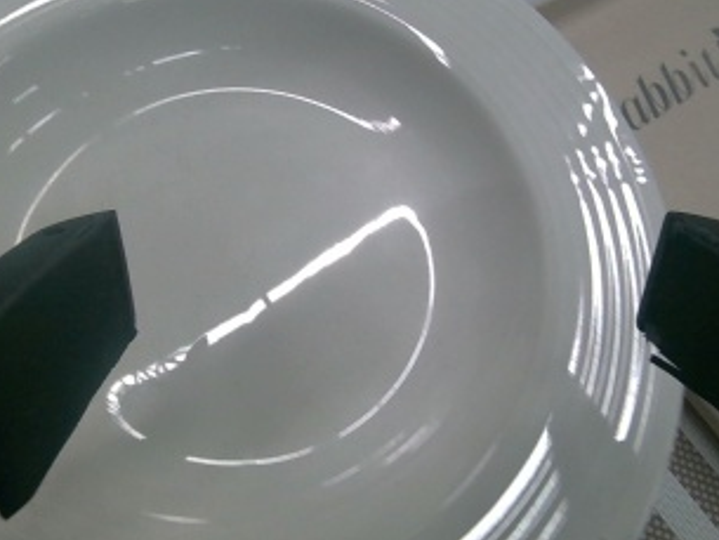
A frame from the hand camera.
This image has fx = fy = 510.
### Farther one, the spot at pixel 78,392 or the spot at pixel 611,211?
The spot at pixel 611,211, by depth.

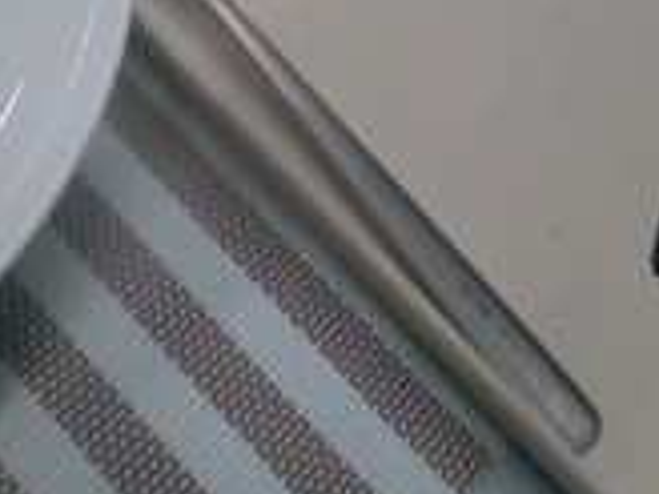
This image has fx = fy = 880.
### Farther one, the spot at pixel 14,226 or the spot at pixel 150,247?
The spot at pixel 150,247, by depth.

